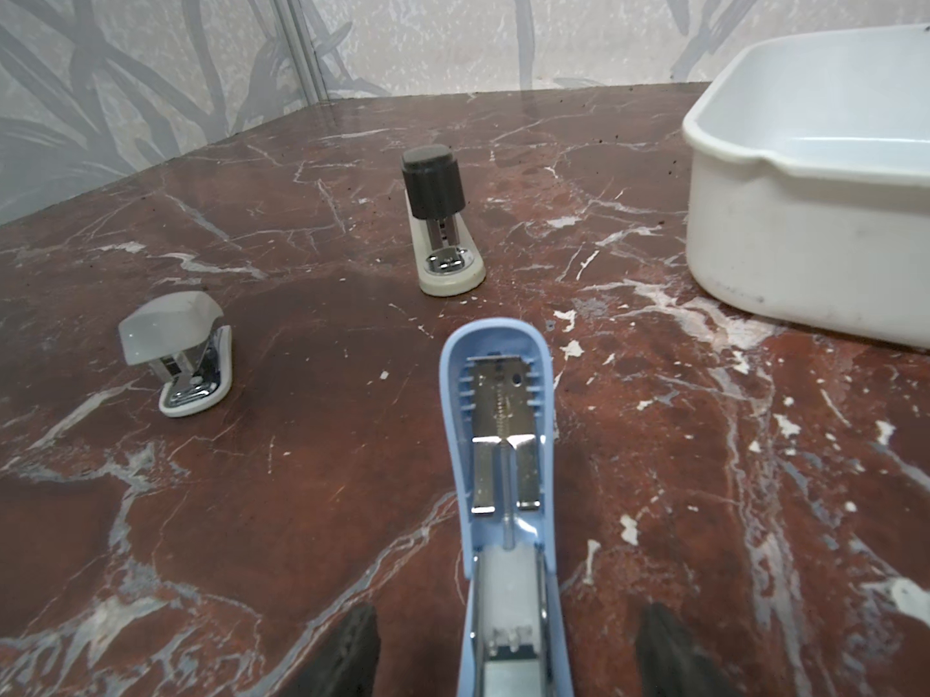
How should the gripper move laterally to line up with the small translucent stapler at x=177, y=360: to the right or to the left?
left

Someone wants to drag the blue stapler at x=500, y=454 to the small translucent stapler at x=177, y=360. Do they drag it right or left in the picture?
left

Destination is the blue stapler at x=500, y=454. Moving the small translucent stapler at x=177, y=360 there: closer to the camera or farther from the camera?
closer

